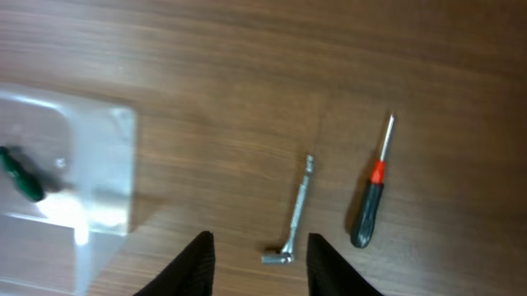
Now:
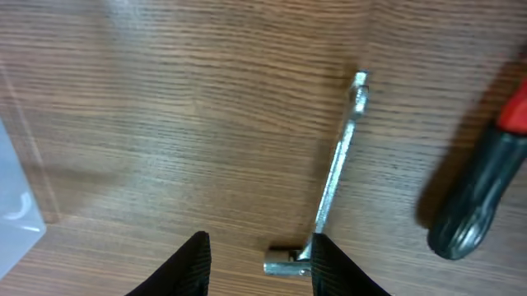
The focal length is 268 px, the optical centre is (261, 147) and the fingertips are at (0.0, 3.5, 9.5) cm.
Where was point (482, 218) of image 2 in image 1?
[369, 225]
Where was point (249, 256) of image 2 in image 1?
[253, 255]
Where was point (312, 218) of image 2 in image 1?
[289, 228]
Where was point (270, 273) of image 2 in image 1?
[265, 262]
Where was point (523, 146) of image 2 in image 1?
[378, 190]
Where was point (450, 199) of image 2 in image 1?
[356, 216]
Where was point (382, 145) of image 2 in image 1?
[323, 189]
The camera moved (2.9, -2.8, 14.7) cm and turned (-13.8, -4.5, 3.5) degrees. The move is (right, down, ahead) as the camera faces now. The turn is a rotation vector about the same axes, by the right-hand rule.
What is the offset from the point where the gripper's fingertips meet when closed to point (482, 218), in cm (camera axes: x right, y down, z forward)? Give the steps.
Match in image 1: (369, 225)
Lens distortion: small
With the camera's turn undone = (369, 225) rotated by (13.8, 4.5, -3.5) degrees = (392, 153)
Disparity in x = 392 - 482 = -90 px
Pixels from centre = 392 - 261 = 131 px
Depth = (focal length × move right - pixels from centre × move ahead) / disparity = (268 × 2.9 - 131 × 14.7) / (-90) = (777.2 - 1925.7) / (-90) = -1148.5 / (-90) = 12.8 cm
Right of the camera ≈ 10.7 cm
Down from the camera ≈ 3.5 cm
Offset = (right, down, depth) - fingertips = (10.7, 3.5, 12.8) - (0.0, 3.5, 9.5) = (10.7, 0.0, 3.3) cm
Between the fingers? no
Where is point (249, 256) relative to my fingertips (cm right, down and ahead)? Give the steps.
Match in image 1: (253, 255)
Lens distortion: small
With the camera's turn undone = (253, 255) rotated by (13.8, 4.5, -3.5) degrees = (278, 185)
Disparity in y = 185 - 256 = -71 px
Pixels from centre = 185 - 147 = 38 px
Depth = (focal length × move down - pixels from centre × move ahead) / disparity = (268 × (-2.8) - 38 × 14.7) / (-71) = (-750.4 - 558.6) / (-71) = -1309 / (-71) = 18.4 cm
Right of the camera = (x - centre x) × depth / focal length = (249 - 261) × 18.4 / 268 = -0.8 cm
Down from the camera = (y - centre y) × depth / focal length = (256 - 147) × 18.4 / 268 = 7.5 cm
Offset = (right, down, depth) - fingertips = (-0.8, 7.5, 18.4) - (0.0, 3.5, 9.5) = (-0.8, 4.0, 8.9) cm
Between the fingers? no
